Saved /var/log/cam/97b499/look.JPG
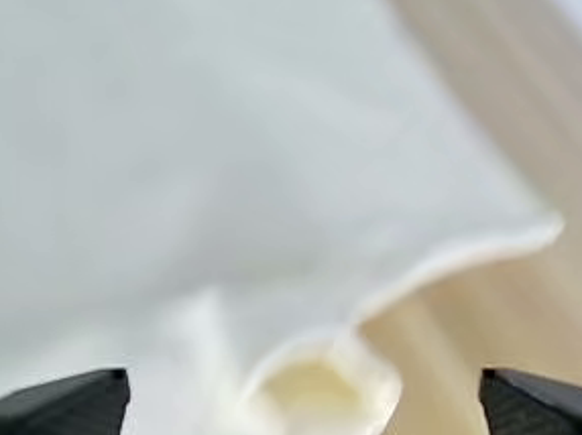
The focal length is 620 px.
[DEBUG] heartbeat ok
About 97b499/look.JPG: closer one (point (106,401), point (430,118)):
Point (106,401).
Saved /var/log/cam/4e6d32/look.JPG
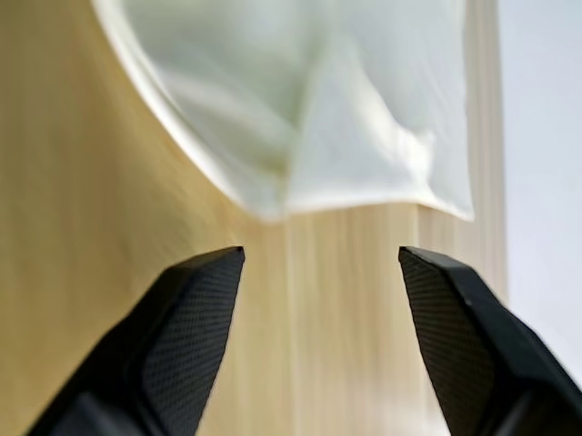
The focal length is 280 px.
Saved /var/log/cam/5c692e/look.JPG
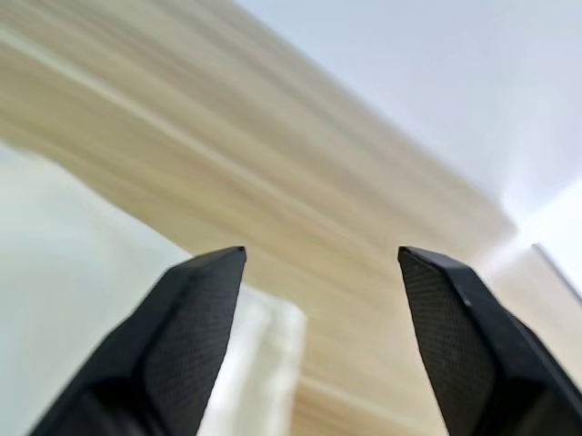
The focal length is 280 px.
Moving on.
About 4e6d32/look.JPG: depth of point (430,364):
3.0 inches.
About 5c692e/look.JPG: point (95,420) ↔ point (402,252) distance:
3.5 inches.
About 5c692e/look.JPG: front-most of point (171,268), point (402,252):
Point (171,268).
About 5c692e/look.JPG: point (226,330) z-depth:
3.4 inches.
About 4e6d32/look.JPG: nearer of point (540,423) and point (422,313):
Point (540,423).
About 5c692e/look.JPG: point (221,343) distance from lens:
3.2 inches.
